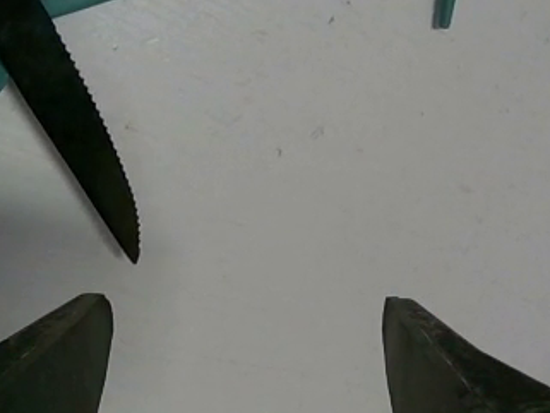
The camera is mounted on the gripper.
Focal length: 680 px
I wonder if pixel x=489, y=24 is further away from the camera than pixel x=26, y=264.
Yes
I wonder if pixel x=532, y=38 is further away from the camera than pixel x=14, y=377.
Yes
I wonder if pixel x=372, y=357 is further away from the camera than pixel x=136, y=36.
Yes
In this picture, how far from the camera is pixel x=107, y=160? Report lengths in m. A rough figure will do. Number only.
0.23
